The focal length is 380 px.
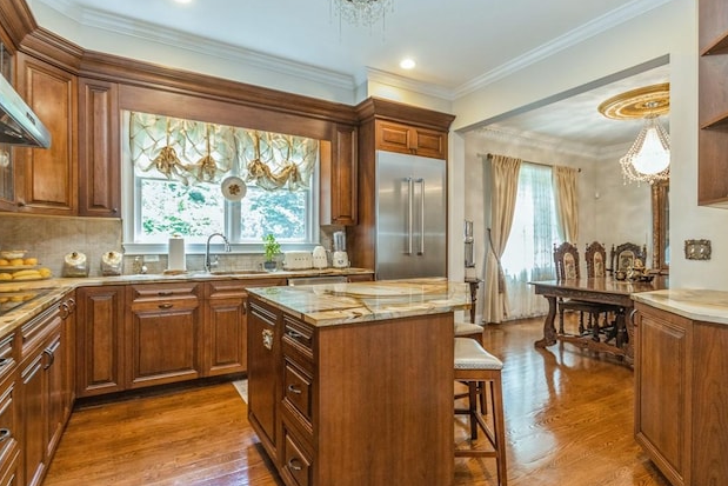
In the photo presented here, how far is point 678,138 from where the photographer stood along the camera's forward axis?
240 cm

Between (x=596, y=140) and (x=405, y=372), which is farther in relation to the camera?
(x=596, y=140)

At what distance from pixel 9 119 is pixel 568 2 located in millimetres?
3355

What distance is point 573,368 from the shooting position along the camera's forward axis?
11.9 ft

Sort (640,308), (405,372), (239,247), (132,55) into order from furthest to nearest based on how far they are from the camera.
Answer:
1. (239,247)
2. (132,55)
3. (640,308)
4. (405,372)

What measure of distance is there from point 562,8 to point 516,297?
408cm

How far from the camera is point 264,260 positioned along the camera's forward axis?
156 inches

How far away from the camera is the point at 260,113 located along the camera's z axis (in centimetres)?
364

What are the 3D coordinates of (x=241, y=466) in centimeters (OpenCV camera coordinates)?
(-66, 120, 204)

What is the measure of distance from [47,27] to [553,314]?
5293 mm

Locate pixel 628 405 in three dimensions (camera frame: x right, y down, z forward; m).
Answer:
(1.93, 1.19, 2.80)

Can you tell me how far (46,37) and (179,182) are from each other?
1.40 m

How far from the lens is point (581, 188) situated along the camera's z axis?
6.71 m

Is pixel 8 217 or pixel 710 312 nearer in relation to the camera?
pixel 710 312

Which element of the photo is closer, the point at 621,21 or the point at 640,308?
the point at 640,308

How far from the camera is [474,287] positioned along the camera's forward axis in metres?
4.64

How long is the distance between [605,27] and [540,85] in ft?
2.00

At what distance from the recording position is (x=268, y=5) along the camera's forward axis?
2777 mm

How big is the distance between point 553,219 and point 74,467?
21.4 feet

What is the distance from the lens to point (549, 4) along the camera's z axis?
2.73 meters

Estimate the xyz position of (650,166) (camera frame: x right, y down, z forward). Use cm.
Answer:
(312, -83, 416)

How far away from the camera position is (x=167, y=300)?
2.96 m

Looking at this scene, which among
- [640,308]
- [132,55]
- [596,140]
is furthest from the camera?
[596,140]
